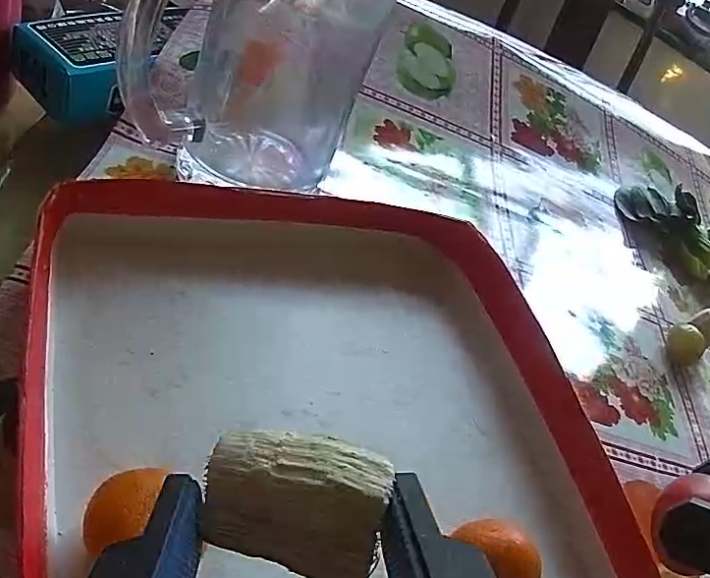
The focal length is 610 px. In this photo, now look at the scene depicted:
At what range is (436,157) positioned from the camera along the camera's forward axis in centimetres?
40.2

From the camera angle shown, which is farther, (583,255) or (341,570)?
(583,255)

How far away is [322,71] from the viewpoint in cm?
26.2

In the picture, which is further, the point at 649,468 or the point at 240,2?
the point at 649,468

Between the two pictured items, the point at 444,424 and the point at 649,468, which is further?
the point at 649,468

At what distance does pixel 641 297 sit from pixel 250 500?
14.02 inches

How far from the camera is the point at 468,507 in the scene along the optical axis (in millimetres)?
215

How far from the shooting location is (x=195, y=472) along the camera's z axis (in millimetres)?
186

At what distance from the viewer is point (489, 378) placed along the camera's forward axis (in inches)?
10.59

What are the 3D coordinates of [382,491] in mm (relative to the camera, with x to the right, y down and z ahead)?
(6, 39, 112)

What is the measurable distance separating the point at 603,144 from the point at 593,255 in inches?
6.06

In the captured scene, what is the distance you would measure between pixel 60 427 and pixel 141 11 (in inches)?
6.23

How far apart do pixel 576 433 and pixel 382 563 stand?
0.10m

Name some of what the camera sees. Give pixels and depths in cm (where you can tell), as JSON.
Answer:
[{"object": "blue box", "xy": [80, 59], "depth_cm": 28.8}, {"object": "red-rimmed white tray", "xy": [281, 202], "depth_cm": 26.5}, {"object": "clear glass mug", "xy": [281, 34]}]

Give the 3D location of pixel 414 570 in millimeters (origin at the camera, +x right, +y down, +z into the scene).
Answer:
(10, 44, 88)

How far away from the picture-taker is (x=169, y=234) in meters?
0.25

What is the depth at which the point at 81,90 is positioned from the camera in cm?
28.6

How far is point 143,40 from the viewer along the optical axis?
21.6 centimetres
